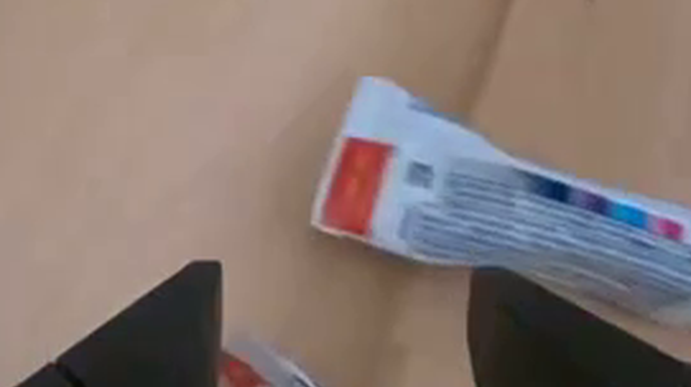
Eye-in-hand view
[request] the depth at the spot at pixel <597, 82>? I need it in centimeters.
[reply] 20.4 cm.
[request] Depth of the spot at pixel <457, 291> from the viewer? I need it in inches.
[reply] 6.9 in.
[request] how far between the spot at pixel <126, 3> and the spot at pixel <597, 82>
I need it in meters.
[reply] 0.113 m.
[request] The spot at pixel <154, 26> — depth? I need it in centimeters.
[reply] 18.2 cm.
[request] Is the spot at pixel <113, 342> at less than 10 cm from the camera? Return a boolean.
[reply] True
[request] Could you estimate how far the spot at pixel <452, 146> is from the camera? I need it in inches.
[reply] 6.5 in.
